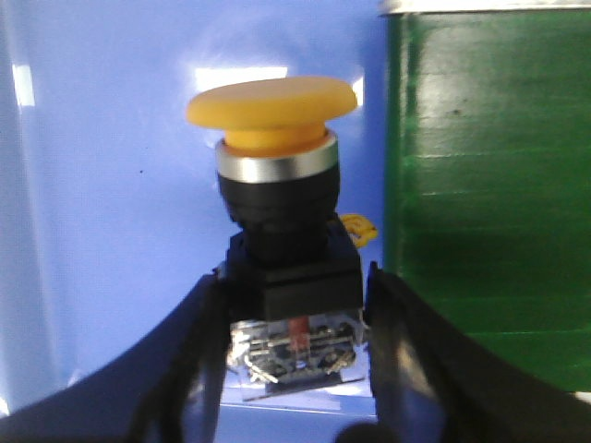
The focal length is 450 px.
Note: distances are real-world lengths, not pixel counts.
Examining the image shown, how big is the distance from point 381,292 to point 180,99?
167 millimetres

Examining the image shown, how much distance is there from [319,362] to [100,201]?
7.16 inches

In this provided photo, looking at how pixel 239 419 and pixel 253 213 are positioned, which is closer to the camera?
pixel 253 213

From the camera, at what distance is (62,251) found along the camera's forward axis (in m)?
0.266

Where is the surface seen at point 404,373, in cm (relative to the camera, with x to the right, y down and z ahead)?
(2.2, 3.5, 9.3)

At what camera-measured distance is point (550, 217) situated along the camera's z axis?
17.4 cm

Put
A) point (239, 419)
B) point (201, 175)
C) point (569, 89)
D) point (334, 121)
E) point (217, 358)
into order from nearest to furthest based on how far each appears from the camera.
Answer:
1. point (217, 358)
2. point (569, 89)
3. point (334, 121)
4. point (201, 175)
5. point (239, 419)

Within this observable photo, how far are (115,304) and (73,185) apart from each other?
0.246ft

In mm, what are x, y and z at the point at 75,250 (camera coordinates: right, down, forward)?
(-129, 29, 265)

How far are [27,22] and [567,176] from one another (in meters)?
0.259

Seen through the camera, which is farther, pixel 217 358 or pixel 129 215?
pixel 129 215

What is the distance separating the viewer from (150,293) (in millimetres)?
272

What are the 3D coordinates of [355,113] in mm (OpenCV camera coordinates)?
(29, -43, 226)

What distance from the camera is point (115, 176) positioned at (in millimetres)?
252

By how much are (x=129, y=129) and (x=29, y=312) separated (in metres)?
0.124

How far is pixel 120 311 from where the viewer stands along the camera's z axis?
0.905 feet

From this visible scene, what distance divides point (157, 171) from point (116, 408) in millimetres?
199

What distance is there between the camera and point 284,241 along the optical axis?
0.109 meters

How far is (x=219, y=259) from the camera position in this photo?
0.262 metres

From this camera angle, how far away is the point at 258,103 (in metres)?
0.100

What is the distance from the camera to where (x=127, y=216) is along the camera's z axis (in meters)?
0.258

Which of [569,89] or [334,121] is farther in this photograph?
[334,121]

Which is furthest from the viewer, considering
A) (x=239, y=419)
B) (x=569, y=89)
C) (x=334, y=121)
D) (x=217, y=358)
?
(x=239, y=419)
